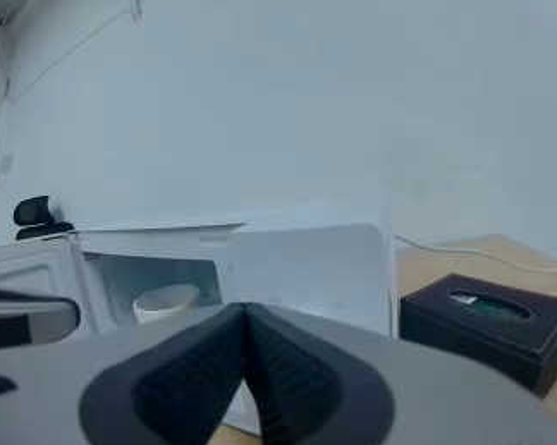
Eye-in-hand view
Question: Tell me the depth offset from the cup seen at (167,301) to the point at (30,91). [inches] Leave out the unit.
Answer: 35.9

Question: Check which of the point at (150,143) and the point at (14,277) is farther from the camera.
Answer: point at (150,143)

Question: depth from camera for the point at (109,205)
[inches] Leave out the unit.
Answer: 48.2

Question: what is distance between the cup seen at (167,301) and the point at (150,143)
[inches] Leave out the unit.
Answer: 37.7

Question: The point at (155,213) closer than 94 inches to the lens? Return a boolean.
Answer: True

Question: From where the camera stands, is the point at (241,50) or the point at (76,16) closer?
Answer: point at (241,50)

